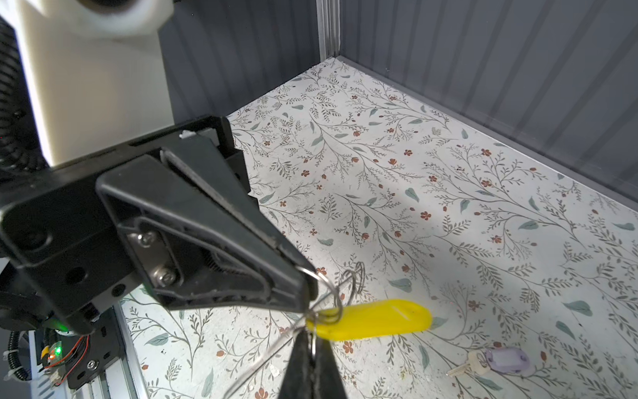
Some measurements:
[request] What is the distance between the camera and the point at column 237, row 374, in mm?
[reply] Around 337 mm.
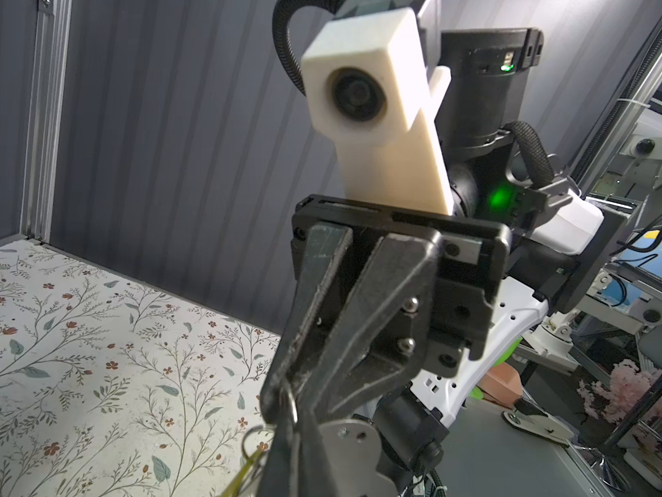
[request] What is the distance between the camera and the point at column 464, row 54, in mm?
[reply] Around 170 mm.
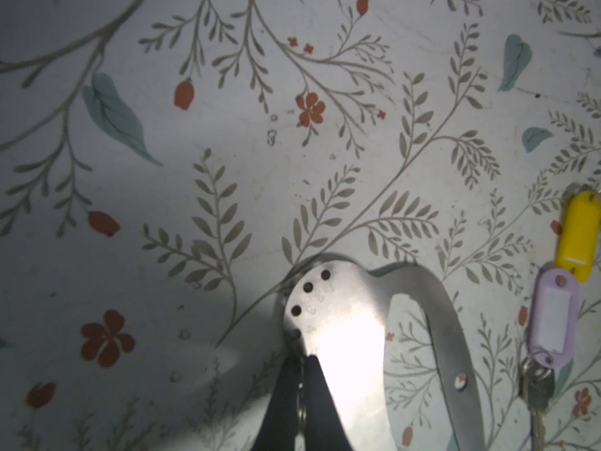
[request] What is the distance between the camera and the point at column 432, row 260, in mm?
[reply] Around 120 mm.
